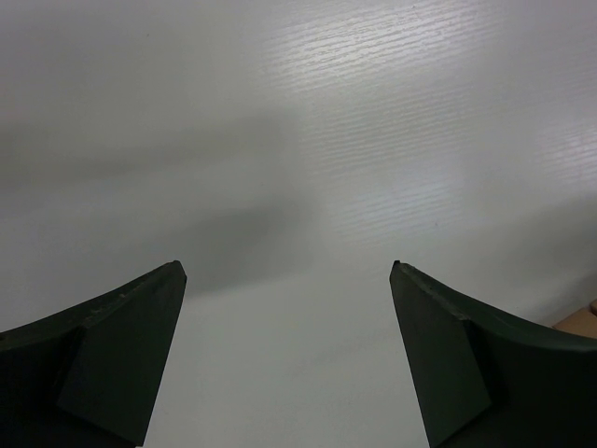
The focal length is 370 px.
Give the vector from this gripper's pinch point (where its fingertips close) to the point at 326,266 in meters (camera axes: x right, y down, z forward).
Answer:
(0.022, 0.009, 0.092)

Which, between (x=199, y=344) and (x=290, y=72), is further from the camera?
(x=199, y=344)

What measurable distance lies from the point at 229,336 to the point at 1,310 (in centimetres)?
13.4

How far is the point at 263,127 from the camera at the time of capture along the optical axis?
19.7cm

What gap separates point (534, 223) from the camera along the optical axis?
0.260 m

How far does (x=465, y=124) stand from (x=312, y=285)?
0.454ft

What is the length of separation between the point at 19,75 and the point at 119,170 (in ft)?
0.192

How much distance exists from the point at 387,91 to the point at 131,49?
0.132m

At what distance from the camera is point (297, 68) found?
0.189 metres

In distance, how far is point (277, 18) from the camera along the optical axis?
0.583 feet

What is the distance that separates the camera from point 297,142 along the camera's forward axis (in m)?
0.204

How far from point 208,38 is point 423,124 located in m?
0.126

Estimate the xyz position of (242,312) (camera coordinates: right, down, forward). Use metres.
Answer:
(-0.040, 0.058, 0.243)

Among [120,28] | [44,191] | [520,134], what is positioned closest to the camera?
[120,28]

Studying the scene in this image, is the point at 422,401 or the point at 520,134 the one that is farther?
the point at 520,134

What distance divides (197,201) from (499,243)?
210mm

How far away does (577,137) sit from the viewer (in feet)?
0.779

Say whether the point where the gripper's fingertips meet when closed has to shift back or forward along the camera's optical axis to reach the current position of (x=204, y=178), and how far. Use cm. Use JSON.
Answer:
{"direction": "forward", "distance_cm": 5.4}

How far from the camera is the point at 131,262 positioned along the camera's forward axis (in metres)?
0.215

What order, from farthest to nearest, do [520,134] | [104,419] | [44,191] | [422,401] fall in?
[520,134] → [44,191] → [422,401] → [104,419]

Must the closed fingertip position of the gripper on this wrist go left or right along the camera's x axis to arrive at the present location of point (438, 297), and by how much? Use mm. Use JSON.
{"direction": "right", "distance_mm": 45}

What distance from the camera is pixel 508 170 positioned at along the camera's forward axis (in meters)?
0.237

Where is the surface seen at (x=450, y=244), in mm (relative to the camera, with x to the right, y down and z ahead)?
(103, 14, 253)

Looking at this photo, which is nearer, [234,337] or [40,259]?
[40,259]

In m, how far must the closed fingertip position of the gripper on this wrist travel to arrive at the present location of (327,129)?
0.093

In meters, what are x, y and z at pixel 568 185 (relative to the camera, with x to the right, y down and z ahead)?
(0.186, -0.027, 0.252)

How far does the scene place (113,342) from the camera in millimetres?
93
